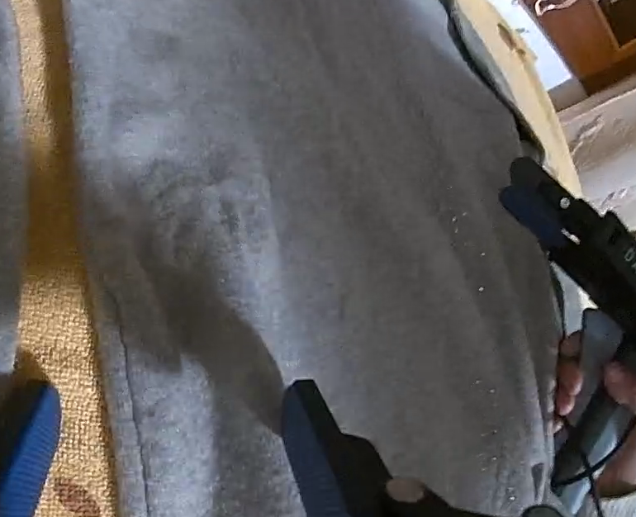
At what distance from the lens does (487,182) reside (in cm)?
33.7

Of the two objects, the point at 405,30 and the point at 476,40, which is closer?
the point at 405,30

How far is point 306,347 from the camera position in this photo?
0.176 m

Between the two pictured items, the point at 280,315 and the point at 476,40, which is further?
the point at 476,40

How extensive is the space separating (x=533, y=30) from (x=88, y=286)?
2.634 ft

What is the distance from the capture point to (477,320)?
0.878 feet

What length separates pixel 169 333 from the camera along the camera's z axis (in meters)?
0.138

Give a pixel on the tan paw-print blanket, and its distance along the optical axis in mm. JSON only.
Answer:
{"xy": [49, 47], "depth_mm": 136}

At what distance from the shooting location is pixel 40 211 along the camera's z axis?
12.2 cm

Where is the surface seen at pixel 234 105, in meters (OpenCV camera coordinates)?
(-0.030, -0.058, 0.183)

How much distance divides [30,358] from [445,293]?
0.197 meters

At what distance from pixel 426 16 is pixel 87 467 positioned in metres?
0.404

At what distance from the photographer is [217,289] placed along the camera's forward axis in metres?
0.152

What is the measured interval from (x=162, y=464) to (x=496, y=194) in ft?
0.959

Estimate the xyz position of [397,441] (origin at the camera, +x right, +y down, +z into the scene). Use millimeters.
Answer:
(36, 74, 199)

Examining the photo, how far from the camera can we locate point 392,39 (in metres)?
0.312

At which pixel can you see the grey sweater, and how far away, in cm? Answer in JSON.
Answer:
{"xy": [263, 130], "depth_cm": 19.1}

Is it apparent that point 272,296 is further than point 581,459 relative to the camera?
No

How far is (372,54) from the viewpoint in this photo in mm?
282
